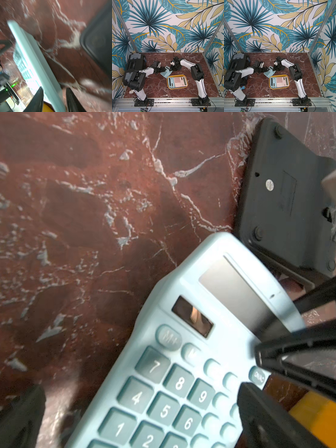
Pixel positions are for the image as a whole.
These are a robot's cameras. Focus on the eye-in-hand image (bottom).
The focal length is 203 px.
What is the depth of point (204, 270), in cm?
11.3
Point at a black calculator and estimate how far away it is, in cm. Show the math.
Position in the image: (284, 191)
Endpoints: (277, 272), (306, 146)
Apparent size = √((306 − 277)² + (272 − 146)²) = 129 px
Physical size ≈ 11.7 cm
Distance = focal length × physical size ÷ apparent size = 203 × 11.7 ÷ 129 = 18.4 cm
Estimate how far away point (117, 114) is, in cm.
12.2
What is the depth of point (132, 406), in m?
0.107
